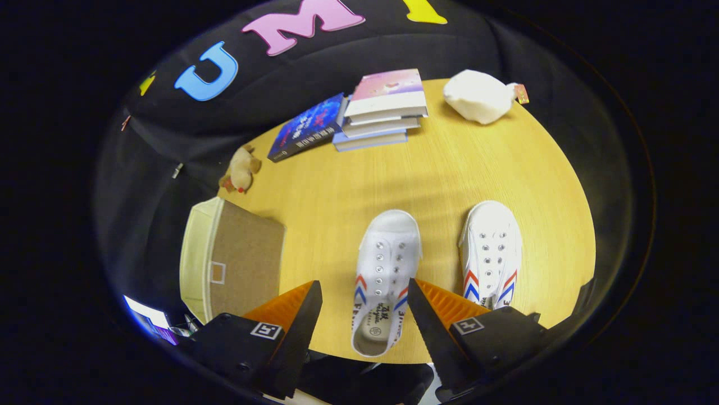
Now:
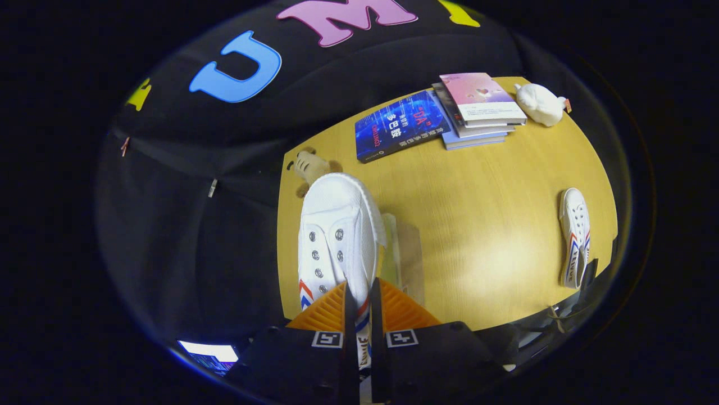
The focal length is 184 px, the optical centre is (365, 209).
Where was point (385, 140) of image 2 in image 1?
[288, 141]
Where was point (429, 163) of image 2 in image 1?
[317, 166]
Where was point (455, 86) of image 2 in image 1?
[367, 84]
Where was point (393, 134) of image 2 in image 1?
[294, 135]
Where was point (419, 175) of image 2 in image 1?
[304, 176]
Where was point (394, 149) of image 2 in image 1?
[294, 150]
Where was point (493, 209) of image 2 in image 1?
[356, 218]
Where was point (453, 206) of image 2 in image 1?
[318, 209]
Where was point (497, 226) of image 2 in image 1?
[354, 238]
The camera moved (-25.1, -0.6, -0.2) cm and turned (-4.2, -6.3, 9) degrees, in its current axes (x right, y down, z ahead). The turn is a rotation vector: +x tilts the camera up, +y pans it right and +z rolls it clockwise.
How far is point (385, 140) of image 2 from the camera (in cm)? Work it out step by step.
In image 1: (288, 141)
Lens distortion: too large to triangulate
Estimated depth ≈ 44.9 cm
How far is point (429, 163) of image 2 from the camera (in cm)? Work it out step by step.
In image 1: (317, 166)
Lens distortion: too large to triangulate
Estimated depth ≈ 42.9 cm
